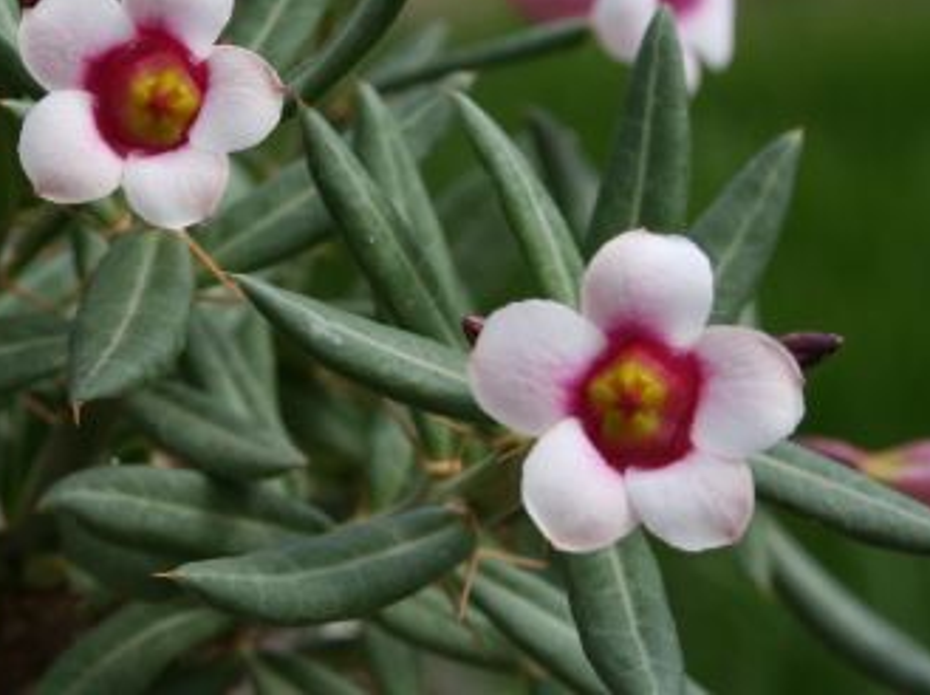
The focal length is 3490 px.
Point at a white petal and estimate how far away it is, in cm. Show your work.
Pixel: (532, 363)
Edge pixels: (496, 419), (569, 309)
Size in the image = √((569 − 496)² + (419 − 309)²) = 132 px
Real size ≈ 1.0 cm
Distance = focal length × real size / size in the image = 3490 × 1.0 / 132 = 26.4 cm
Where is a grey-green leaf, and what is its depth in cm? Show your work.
Pixel: (131, 315)
Edge pixels: (91, 399), (171, 233)
Size in the image = √((171 − 91)² + (399 − 233)²) = 184 px
Real size ≈ 1.6 cm
Distance = focal length × real size / size in the image = 3490 × 1.6 / 184 = 30.3 cm
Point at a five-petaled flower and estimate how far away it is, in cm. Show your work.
Pixel: (637, 399)
Edge pixels: (546, 300), (744, 526)
Size in the image = √((744 − 546)² + (526 − 300)²) = 300 px
Real size ≈ 2.4 cm
Distance = focal length × real size / size in the image = 3490 × 2.4 / 300 = 27.9 cm
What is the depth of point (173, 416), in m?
0.32
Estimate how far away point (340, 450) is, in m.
0.36
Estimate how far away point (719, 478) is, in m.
0.27
